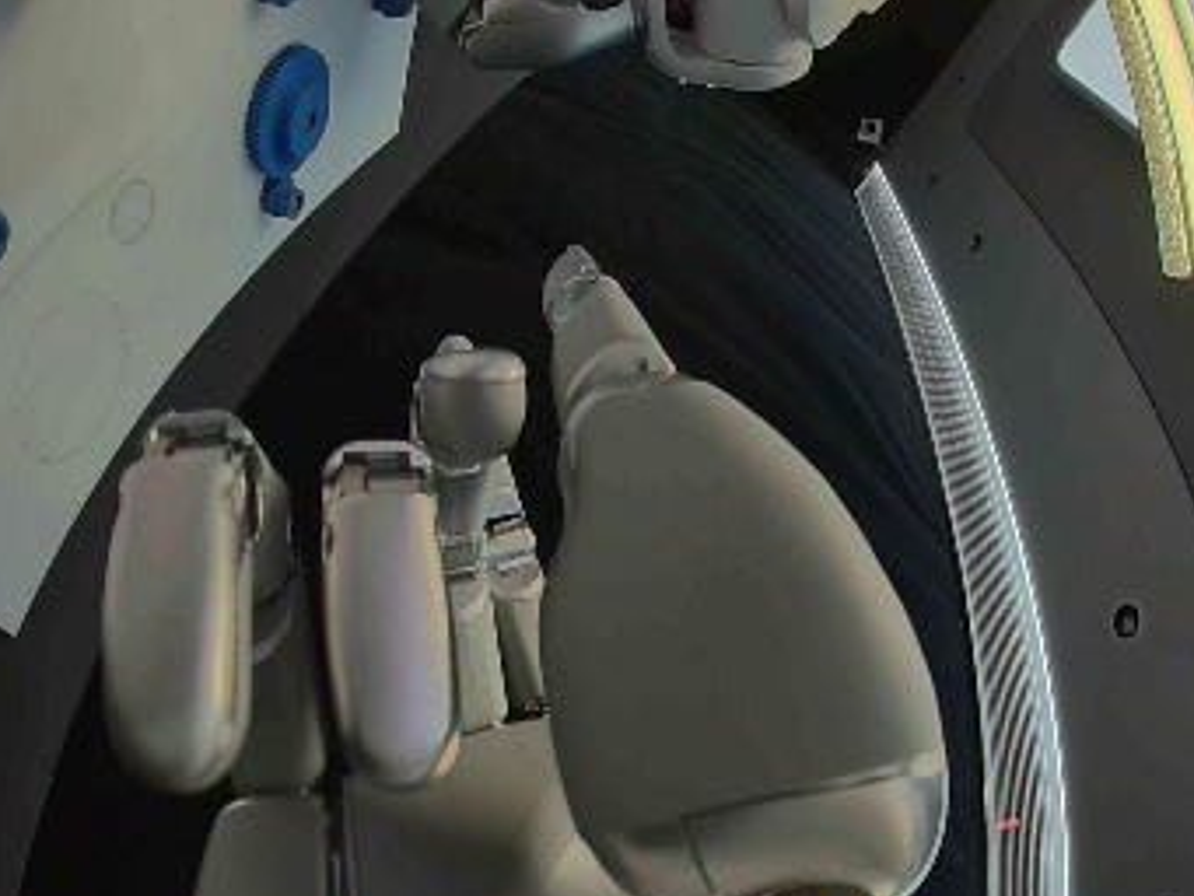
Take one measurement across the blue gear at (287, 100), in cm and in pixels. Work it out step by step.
Real size ≈ 5.5 cm
Edge pixels: (287, 50), (287, 176)
Apparent size = 176 − 50 = 126 px
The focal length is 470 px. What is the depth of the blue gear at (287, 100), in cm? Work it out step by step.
Distance from the camera = focal length × real size ÷ apparent size = 470 × 5.5 ÷ 126 = 20.5 cm
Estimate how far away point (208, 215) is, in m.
0.185
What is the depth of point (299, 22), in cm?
18.2
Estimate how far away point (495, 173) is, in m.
0.909
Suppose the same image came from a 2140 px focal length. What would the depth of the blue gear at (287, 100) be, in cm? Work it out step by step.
Distance from the camera = focal length × real size ÷ apparent size = 2140 × 5.5 ÷ 126 = 93.4 cm
